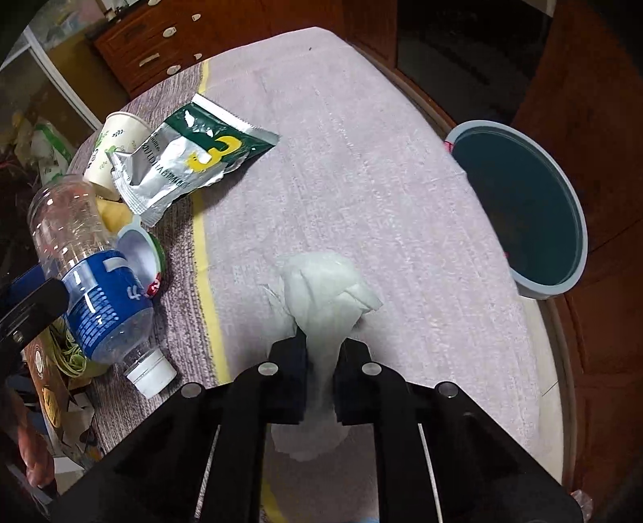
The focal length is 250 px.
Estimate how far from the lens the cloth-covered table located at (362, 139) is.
17.8 cm
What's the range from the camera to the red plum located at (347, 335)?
not visible
